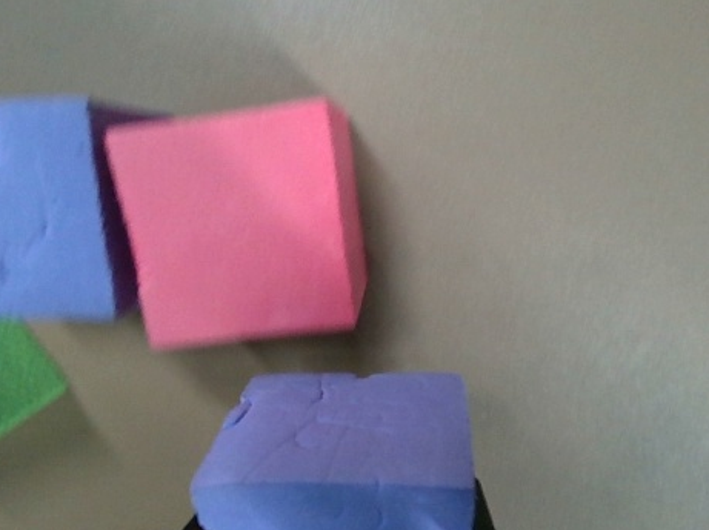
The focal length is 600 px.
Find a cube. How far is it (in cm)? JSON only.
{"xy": [237, 200], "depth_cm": 15.7}
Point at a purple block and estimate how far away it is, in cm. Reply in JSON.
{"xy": [5, 212], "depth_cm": 16.0}
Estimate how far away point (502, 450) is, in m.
0.237
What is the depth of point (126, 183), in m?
0.157
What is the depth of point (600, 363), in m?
0.227
